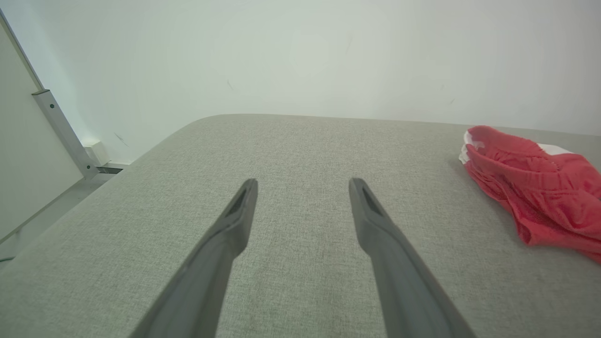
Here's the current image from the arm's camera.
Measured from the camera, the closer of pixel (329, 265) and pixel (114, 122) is pixel (329, 265).
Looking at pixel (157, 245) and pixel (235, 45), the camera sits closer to pixel (157, 245).
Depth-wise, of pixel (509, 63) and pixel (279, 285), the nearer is pixel (279, 285).
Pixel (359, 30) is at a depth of fifty-three centimetres.
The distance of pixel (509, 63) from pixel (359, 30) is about thirty-seven centimetres.
